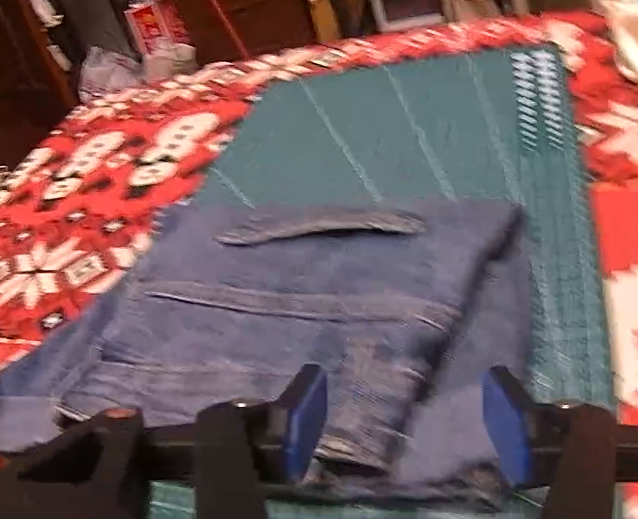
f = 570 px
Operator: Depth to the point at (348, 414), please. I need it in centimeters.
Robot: I'd say 21.4 cm.
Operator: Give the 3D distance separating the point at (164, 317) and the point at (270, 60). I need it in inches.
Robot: I'd say 17.2 in.
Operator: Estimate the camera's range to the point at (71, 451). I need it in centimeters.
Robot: Its depth is about 7.4 cm.
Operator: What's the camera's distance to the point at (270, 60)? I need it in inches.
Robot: Estimated at 25.6 in.
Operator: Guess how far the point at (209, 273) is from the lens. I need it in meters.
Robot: Roughly 0.319 m.
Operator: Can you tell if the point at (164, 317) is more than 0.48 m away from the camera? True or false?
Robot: False.
